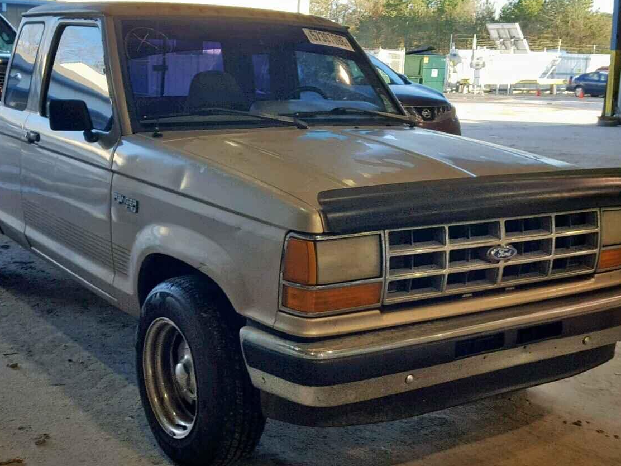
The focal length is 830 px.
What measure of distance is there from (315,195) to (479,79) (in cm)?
3604

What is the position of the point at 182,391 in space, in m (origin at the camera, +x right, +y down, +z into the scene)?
(-0.51, 0.63, 3.30)

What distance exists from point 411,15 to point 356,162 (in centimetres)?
6836

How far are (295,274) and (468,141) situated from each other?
160 centimetres

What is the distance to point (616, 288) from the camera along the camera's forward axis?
3.45 metres

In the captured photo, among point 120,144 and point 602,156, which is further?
point 602,156

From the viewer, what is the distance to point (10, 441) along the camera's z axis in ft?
11.3

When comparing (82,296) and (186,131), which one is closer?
(186,131)

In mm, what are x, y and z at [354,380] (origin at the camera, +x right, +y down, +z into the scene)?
(143, 476, 2715)

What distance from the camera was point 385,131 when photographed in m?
4.01

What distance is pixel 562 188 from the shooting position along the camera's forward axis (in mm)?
3162

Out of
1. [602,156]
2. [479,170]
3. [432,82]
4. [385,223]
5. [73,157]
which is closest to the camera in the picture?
[385,223]

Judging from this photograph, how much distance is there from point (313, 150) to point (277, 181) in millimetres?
523

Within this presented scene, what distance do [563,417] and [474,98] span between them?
30632 mm

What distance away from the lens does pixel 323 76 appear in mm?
4389

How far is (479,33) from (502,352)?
60.5 m

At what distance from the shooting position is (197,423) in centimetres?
304

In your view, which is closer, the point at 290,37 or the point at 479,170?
the point at 479,170

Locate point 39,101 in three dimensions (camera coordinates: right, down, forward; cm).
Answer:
(-144, -70, 436)

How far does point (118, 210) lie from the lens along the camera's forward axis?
355 cm

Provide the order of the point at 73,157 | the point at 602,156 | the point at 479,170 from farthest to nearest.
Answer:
the point at 602,156 > the point at 73,157 > the point at 479,170

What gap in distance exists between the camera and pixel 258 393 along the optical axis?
117 inches

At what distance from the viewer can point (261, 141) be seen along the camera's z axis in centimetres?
353
